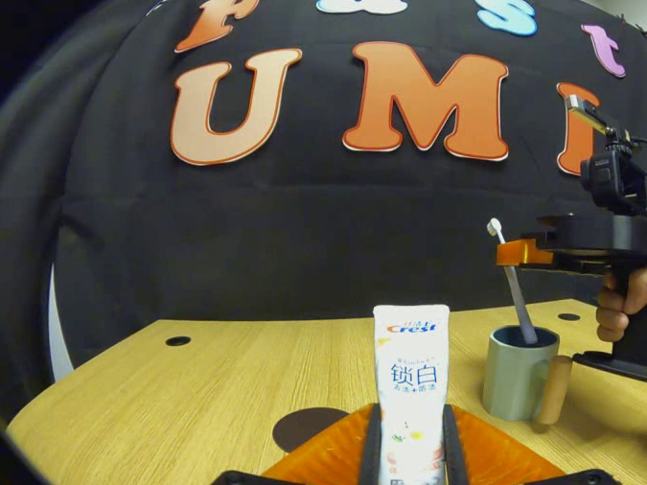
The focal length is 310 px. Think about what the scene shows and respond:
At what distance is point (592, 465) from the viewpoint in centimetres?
11.8

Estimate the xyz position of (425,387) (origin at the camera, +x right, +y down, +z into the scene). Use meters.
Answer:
(0.040, 0.071, 0.112)

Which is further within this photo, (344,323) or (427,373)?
(344,323)

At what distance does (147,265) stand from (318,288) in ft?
1.438

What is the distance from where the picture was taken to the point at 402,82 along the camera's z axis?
596 millimetres

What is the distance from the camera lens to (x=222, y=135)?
630 millimetres

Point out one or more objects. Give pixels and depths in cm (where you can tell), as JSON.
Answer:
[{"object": "toothbrush", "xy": [516, 290]}, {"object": "cup", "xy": [517, 381], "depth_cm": 23.7}, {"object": "desktop", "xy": [181, 409], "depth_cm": 31.4}, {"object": "toothpaste", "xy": [411, 402], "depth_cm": 11.0}, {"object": "dark coaster", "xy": [306, 424], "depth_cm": 29.2}]

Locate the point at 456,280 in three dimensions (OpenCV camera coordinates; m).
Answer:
(0.308, 0.099, 0.660)

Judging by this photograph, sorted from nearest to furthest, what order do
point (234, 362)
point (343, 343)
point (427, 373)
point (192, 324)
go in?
point (427, 373) → point (234, 362) → point (343, 343) → point (192, 324)

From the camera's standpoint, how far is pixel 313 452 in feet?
0.281

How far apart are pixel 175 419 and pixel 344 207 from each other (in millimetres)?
538

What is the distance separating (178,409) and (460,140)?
771 millimetres

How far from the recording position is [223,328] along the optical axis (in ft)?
2.134

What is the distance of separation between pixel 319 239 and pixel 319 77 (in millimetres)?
418

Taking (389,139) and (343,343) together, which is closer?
(343,343)

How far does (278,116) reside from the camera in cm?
62.0

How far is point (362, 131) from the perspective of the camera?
619mm

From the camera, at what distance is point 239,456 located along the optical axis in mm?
231
